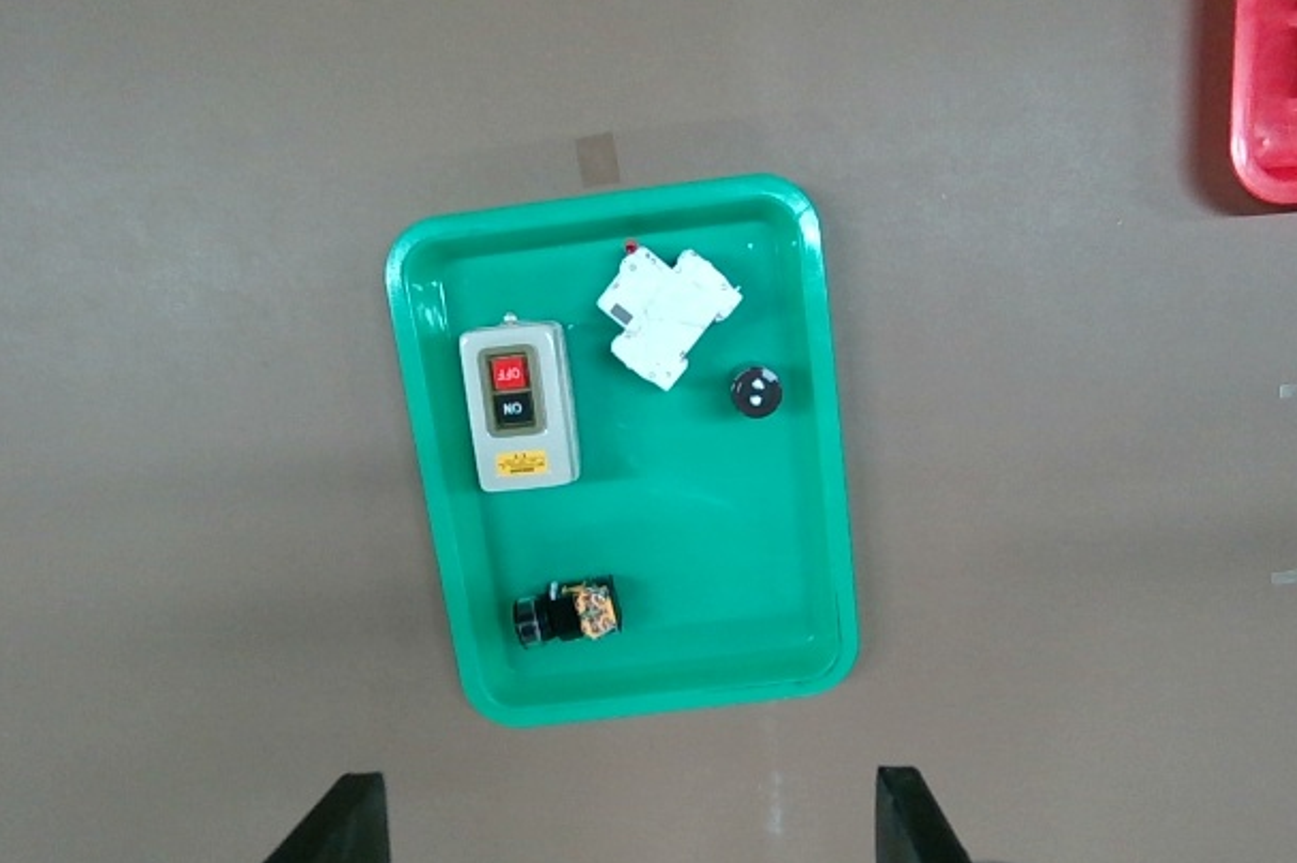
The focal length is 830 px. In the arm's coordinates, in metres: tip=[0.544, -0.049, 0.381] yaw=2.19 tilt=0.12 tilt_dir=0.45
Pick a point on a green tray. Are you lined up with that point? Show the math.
Green tray: pixel (712, 511)
Where the gripper would land: (685, 443)
Offset right in the image ≈ 0.018 m
Offset up in the image ≈ -0.046 m
Image right, in the arm's axes = (cos(yaw), sin(yaw)) = (cos(2.19), sin(2.19)) = (-0.580, 0.814)
Image up, in the arm's axes = (-sin(yaw), cos(yaw)) = (-0.814, -0.580)
Move = offset right × image right + offset up × image up = 0.018 × (-0.580, 0.814) + (-0.046) × (-0.814, -0.580) = (0.027, 0.041) m
New position = tip + move = (0.544, -0.049) + (0.027, 0.041) = (0.571, -0.008) m
Distance to move = √(0.027² + 0.041²) = 0.049 m
Lined up (within 0.02 m)? 0.049 ≥ 0.02, so no
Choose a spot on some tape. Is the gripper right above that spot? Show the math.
Tape: pixel (599, 163)
Where the gripper would land: (685, 443)
Offset right in the image ≈ -0.050 m
Offset up in the image ≈ 0.177 m
Image right, in the arm's axes = (cos(yaw), sin(yaw)) = (cos(2.19), sin(2.19)) = (-0.580, 0.814)
Image up, in the arm's axes = (-sin(yaw), cos(yaw)) = (-0.814, -0.580)
Move = offset right × image right + offset up × image up = -0.050 × (-0.580, 0.814) + 0.177 × (-0.814, -0.580) = (-0.115, -0.143) m
New position = tip + move = (0.544, -0.049) + (-0.115, -0.143) = (0.429, -0.192) m
Distance to move = √((-0.115)² + (-0.143)²) = 0.184 m
Lined up (within 0.02 m)? 0.184 ≥ 0.02, so no
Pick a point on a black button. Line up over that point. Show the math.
Black button: pixel (513, 409)
Where the gripper would land: (685, 443)
Offset right in the image ≈ -0.099 m
Offset up in the image ≈ 0.032 m
Image right, in the arm's axes = (cos(yaw), sin(yaw)) = (cos(2.19), sin(2.19)) = (-0.580, 0.814)
Image up, in the arm's axes = (-sin(yaw), cos(yaw)) = (-0.814, -0.580)
Move = offset right × image right + offset up × image up = -0.099 × (-0.580, 0.814) + 0.032 × (-0.814, -0.580) = (0.031, -0.099) m
New position = tip + move = (0.544, -0.049) + (0.031, -0.099) = (0.575, -0.148) m
Distance to move = √(0.031² + (-0.099)²) = 0.104 m
Lined up to begin with (within 0.02 m)? 0.104 ≥ 0.02, so no
